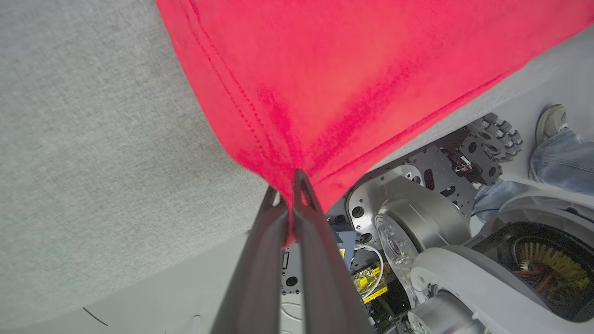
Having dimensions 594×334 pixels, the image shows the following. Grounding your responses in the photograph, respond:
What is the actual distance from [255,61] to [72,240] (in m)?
0.184

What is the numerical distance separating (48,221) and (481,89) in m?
0.349

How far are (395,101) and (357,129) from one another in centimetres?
3.8

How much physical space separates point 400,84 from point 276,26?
3.89 inches

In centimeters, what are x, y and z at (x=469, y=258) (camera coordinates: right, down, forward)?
(17.7, 10.1, 22.6)

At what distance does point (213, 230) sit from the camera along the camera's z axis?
0.611ft

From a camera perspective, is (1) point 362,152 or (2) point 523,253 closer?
(1) point 362,152

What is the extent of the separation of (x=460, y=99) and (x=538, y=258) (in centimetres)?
22.4

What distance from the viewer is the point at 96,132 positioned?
135 mm

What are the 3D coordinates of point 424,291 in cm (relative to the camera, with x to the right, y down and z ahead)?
(15.7, 16.1, 27.2)

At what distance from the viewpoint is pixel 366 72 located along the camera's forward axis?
0.159 m

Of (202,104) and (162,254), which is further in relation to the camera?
(162,254)

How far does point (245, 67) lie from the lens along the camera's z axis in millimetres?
137

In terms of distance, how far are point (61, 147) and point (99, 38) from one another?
0.071m

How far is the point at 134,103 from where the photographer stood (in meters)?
0.134

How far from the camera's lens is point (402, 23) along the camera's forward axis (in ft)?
0.506

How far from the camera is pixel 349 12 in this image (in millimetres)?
143

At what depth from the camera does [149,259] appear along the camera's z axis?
184 millimetres

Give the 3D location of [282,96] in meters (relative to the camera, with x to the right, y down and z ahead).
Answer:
(-0.009, -0.041, 0.147)

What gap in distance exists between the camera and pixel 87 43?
4.68 inches

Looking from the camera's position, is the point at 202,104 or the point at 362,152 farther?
the point at 362,152

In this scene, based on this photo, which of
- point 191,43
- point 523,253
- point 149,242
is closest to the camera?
point 191,43

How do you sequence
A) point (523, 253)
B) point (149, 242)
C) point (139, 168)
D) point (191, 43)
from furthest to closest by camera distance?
point (523, 253)
point (149, 242)
point (139, 168)
point (191, 43)
